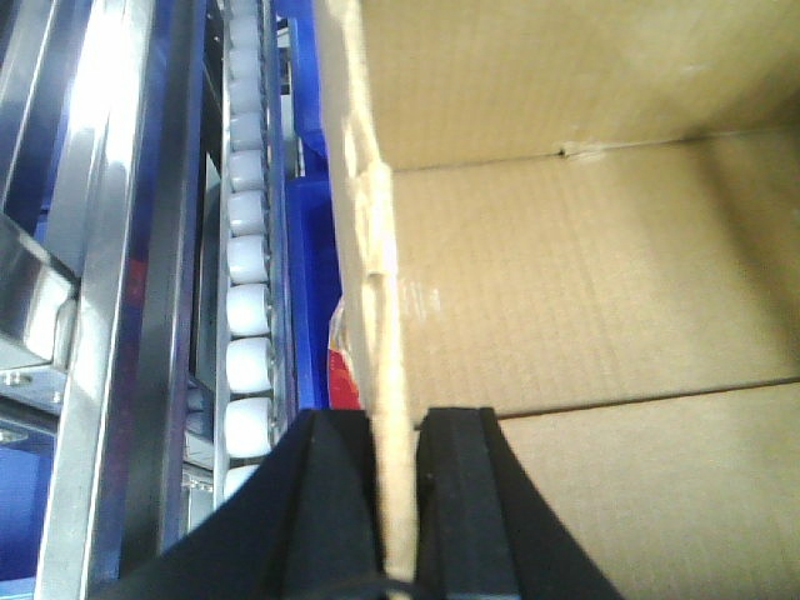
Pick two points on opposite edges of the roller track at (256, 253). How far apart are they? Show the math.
True size ≈ 4.0 cm
Opposite edges: (220, 252), (283, 254)
Size in pixels = √((283 − 220)² + (254 − 252)²) = 63 px
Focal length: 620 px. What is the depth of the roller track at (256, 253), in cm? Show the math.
Depth = focal length × true size ÷ size in pixels = 620 × 4.0 ÷ 63 = 39.4 cm
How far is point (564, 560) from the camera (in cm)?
7.4
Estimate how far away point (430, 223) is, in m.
0.343
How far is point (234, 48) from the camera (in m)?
0.471
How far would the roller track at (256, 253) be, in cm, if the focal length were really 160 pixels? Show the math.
Depth = focal length × true size ÷ size in pixels = 160 × 4.0 ÷ 63 = 10.2 cm
